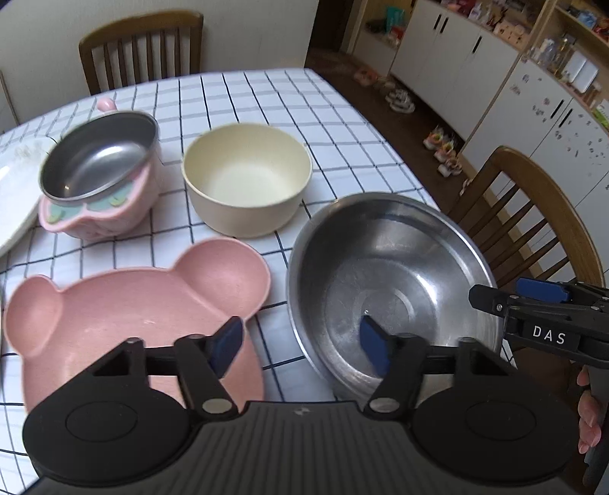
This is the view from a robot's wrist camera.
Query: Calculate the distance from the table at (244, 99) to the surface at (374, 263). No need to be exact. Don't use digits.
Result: thirty-one centimetres
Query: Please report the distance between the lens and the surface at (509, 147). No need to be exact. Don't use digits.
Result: forty-eight centimetres
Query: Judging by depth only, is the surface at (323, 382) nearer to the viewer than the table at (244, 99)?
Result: yes
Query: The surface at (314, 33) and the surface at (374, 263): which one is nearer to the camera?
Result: the surface at (374, 263)
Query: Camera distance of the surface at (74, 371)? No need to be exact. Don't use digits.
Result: sixteen centimetres
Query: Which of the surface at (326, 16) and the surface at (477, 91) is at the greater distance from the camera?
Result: the surface at (326, 16)
